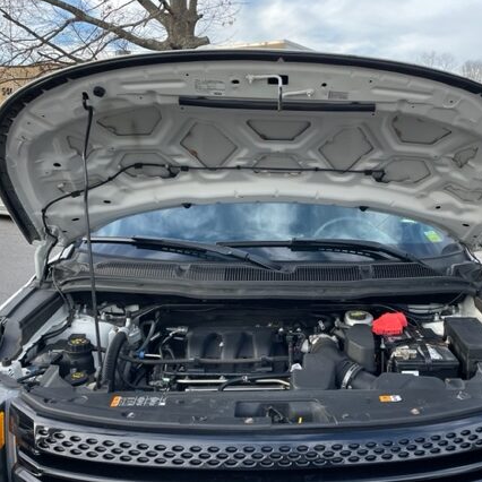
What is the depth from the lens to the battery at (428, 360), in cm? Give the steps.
Edges: (390, 355), (459, 363)
True size across the line of sight ≈ 30.3 cm
Apparent size = sqrt((459 - 390)^2 + (363 - 355)^2) = 69 px
Focal length ≈ 530 px
Distance from the camera = focal length * true size / apparent size = 530 * 30.3 / 69 = 232.7 cm
